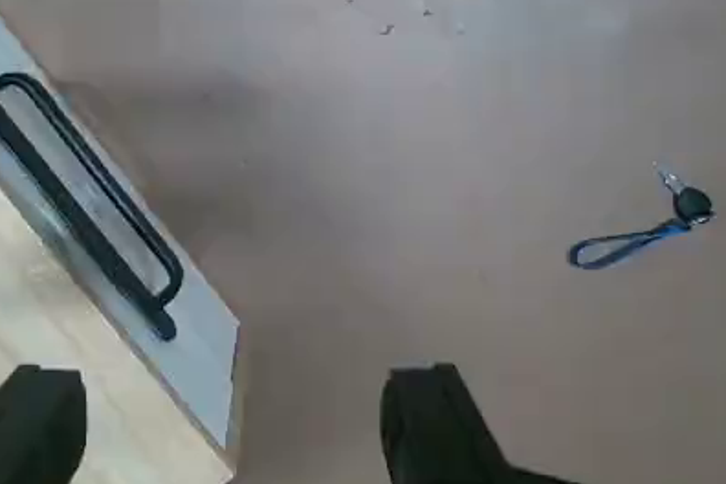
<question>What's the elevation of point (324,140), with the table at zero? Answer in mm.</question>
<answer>0 mm</answer>
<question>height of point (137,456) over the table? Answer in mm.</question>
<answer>211 mm</answer>
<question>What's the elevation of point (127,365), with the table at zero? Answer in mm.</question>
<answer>210 mm</answer>
